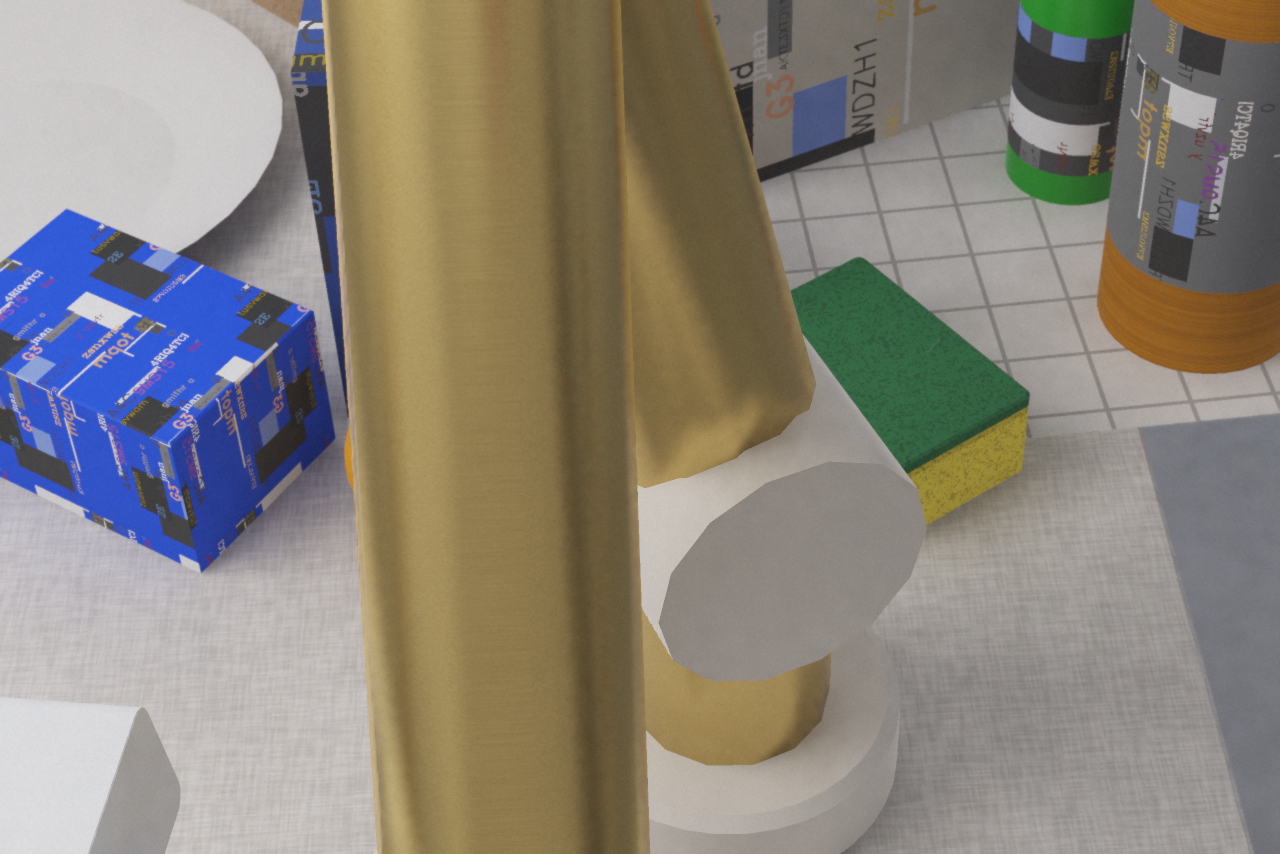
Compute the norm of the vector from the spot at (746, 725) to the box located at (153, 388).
Looks like 24.5cm.
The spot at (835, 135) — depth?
Roughly 99.9cm.
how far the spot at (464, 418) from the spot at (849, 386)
Around 36.5cm, point to point.
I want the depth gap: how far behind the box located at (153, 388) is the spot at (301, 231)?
Around 16.0cm deeper.
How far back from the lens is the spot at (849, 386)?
It's roughly 85.1cm from the lens.
